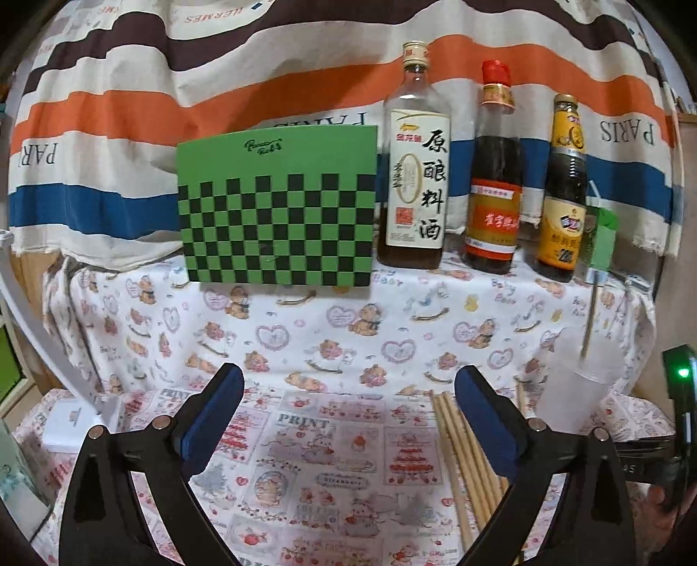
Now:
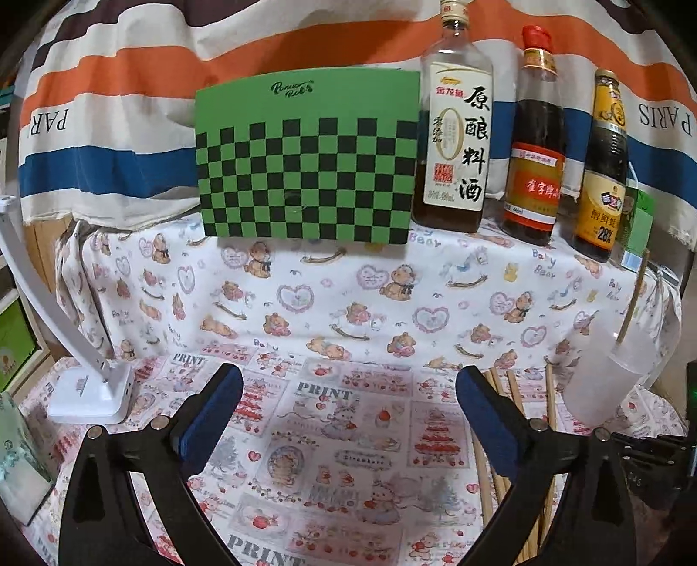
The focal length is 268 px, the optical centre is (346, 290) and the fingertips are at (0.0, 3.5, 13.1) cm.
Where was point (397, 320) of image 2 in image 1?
[367, 354]
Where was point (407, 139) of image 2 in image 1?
[366, 191]
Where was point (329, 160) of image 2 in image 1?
[297, 213]
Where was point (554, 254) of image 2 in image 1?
[514, 281]
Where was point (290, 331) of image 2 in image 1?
[269, 367]
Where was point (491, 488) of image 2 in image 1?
[465, 501]
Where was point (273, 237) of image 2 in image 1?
[250, 283]
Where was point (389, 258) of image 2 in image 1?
[355, 298]
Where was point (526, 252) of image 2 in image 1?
[485, 283]
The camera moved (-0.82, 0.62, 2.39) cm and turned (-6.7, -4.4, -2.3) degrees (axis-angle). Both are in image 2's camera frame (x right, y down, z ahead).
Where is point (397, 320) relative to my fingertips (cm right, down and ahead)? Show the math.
Same point in image 1: (367, 354)
Lens distortion: small
Corrected for the turn = (367, 354) rotated by (6.7, 4.4, 2.3) degrees = (385, 323)
Disparity in x = 385 - 397 = -12 px
Pixels from centre = 385 - 346 = 39 px
Depth = (focal length * move right - pixels from centre * move ahead) / disparity = (268 * (-0.82) - 39 * 2.39) / (-12) = (-219.76 - 93.21) / (-12) = -312.97 / (-12) = 26.1 cm
Right of the camera = (x - centre x) * depth / focal length = (397 - 346) * 26.1 / 268 = 5.0 cm
Down from the camera = (y - centre y) * depth / focal length = (320 - 290) * 26.1 / 268 = 2.9 cm
Offset = (right, down, depth) - fingertips = (5.0, 2.9, 26.1) - (0.0, 3.5, 13.1) = (5.0, -0.6, 13.0) cm
Is that point where the fingertips would close? no
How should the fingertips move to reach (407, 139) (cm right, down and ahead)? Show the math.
Same point in image 1: (366, 191)
Lens distortion: too large to triangulate
Depth by eye ≈ 15.7 cm
Right of the camera ≈ 4.1 cm
Down from the camera ≈ -10.2 cm
Offset = (right, down, depth) - fingertips = (4.1, -10.2, 15.7) - (0.0, 3.5, 13.1) = (4.1, -13.7, 2.6) cm
Is that point where the fingertips would close? no
